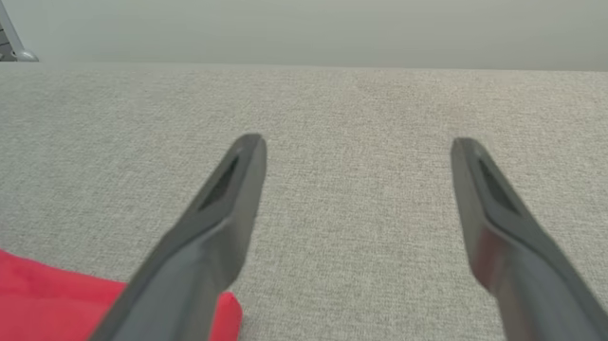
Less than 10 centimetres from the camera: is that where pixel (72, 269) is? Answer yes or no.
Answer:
no
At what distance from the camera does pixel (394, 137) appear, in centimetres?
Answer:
33.6 centimetres
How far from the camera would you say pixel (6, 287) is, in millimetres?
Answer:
258 millimetres
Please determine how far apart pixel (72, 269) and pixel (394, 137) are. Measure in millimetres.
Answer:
216 millimetres
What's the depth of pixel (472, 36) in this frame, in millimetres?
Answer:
588 millimetres
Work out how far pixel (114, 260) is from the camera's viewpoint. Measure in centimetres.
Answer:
27.4 centimetres
